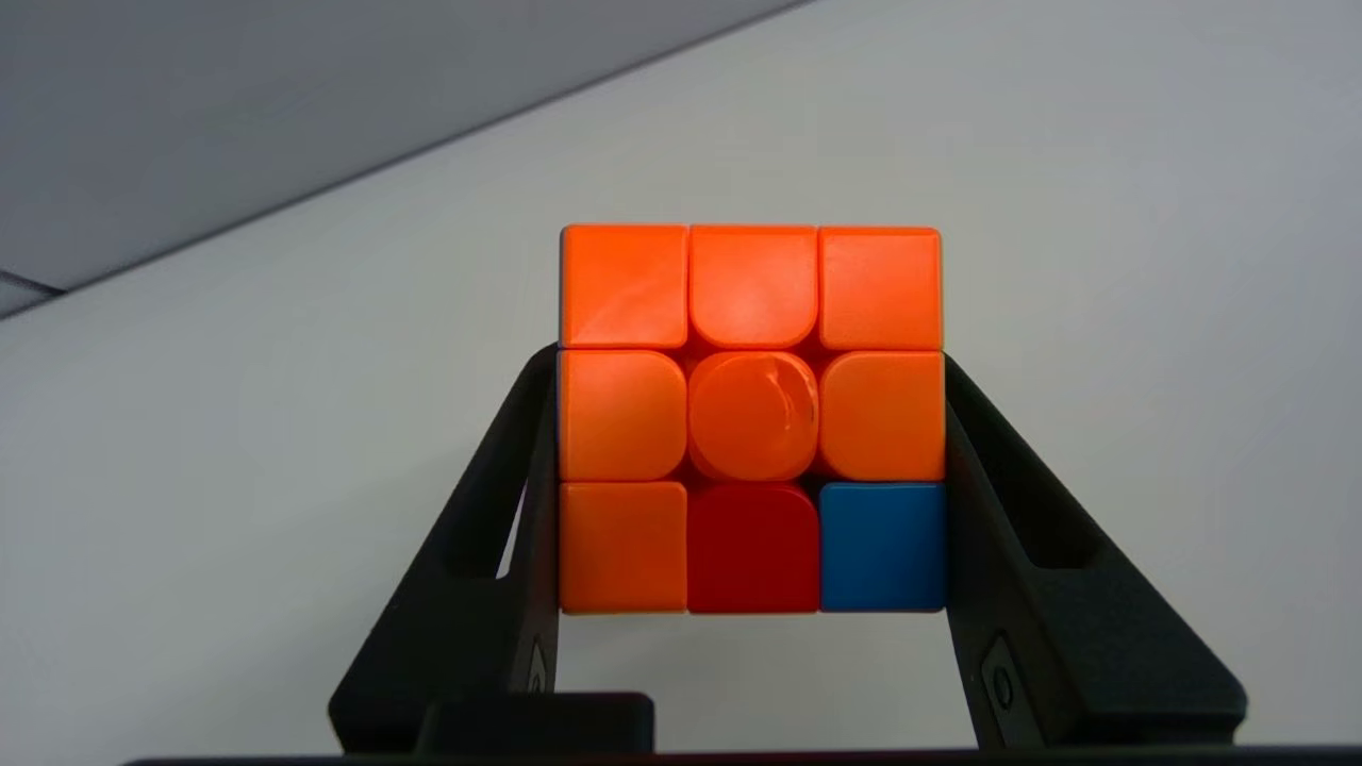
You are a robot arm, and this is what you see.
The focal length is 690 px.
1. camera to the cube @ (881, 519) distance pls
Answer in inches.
The camera sees the cube @ (881, 519) at a depth of 4.0 inches.
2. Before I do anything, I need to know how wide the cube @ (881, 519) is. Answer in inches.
The width of the cube @ (881, 519) is 0.7 inches.
